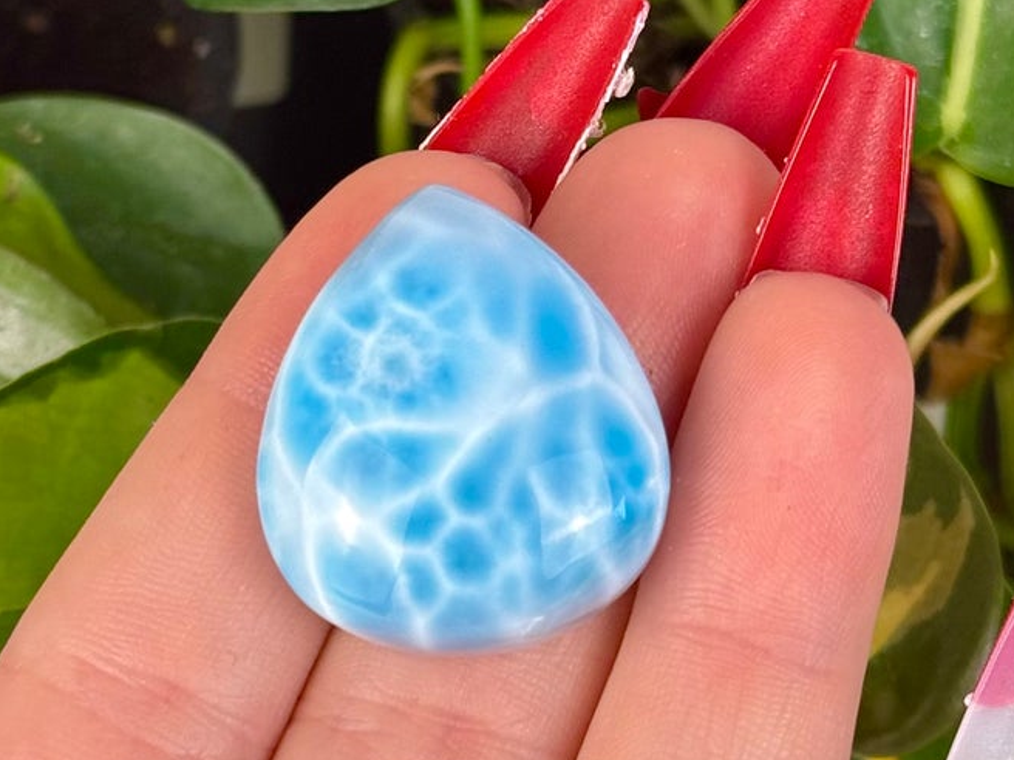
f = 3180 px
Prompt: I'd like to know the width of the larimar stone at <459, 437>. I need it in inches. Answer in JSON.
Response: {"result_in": 0.9}

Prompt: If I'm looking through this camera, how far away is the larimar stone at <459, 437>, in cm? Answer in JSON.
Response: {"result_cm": 18.1}

